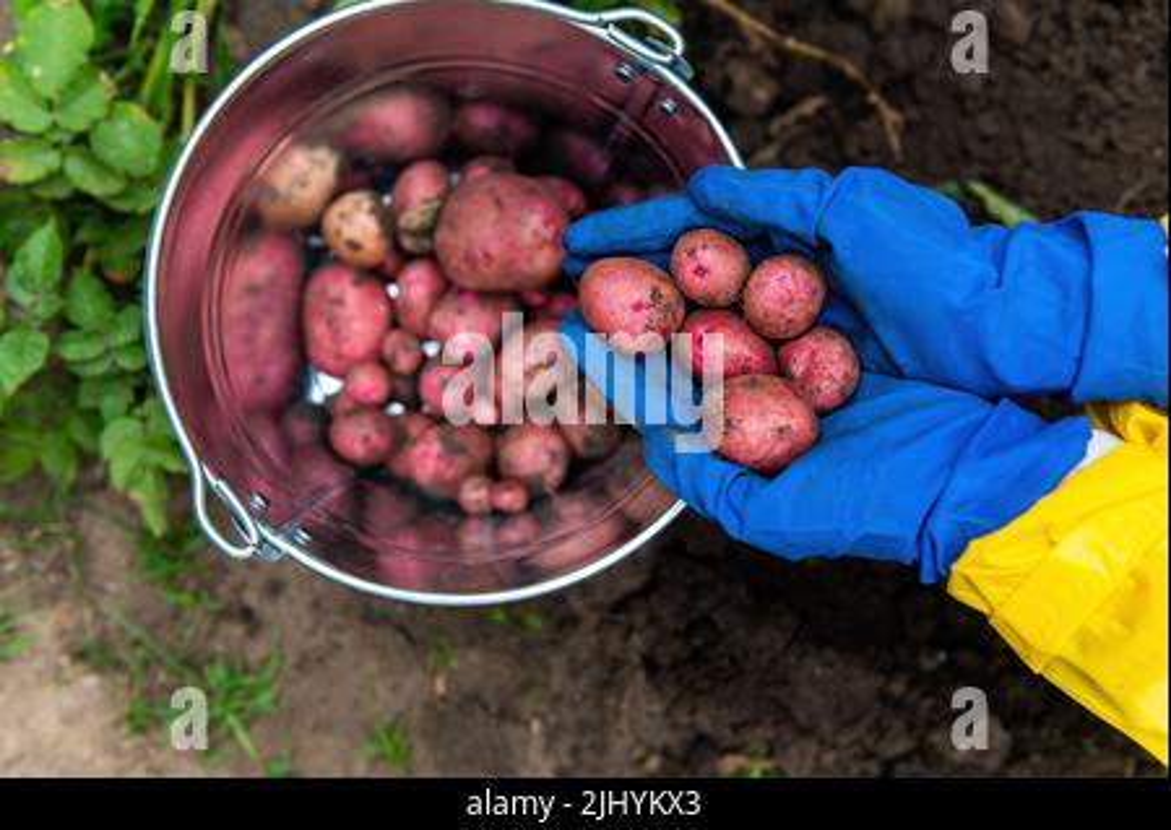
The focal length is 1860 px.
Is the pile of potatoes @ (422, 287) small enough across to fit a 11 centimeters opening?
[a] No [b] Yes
[a] No
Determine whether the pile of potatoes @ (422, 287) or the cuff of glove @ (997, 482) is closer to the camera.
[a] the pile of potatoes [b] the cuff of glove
[b] the cuff of glove
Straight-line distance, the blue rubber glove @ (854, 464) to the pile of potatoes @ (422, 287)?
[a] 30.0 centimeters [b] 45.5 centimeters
[a] 30.0 centimeters
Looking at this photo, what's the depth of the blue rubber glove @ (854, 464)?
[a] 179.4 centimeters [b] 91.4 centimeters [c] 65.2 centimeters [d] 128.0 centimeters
[b] 91.4 centimeters
